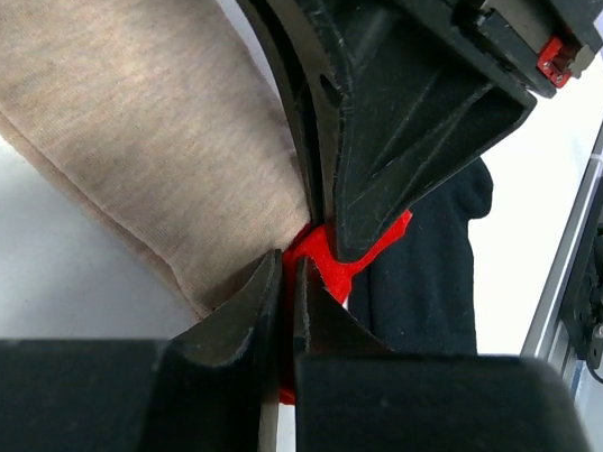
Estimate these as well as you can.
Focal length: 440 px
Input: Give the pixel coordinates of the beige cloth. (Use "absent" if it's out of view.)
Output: (121,108)
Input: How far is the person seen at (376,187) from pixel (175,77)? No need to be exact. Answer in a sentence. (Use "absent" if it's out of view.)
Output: absent
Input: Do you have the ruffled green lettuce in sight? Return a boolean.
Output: False
